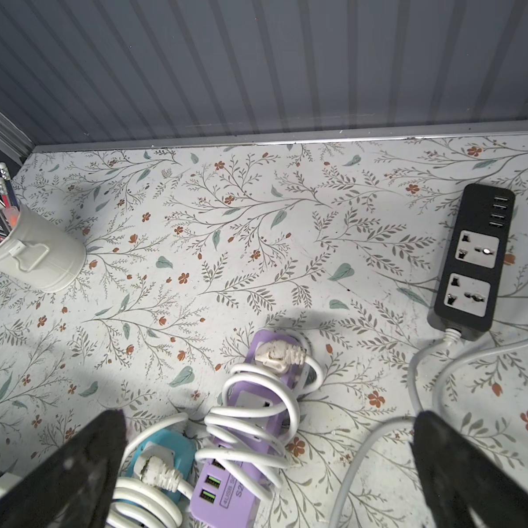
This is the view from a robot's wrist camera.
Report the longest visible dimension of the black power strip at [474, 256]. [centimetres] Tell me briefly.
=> A ruler laid along the black power strip at [474, 256] would read about 16.1 cm.
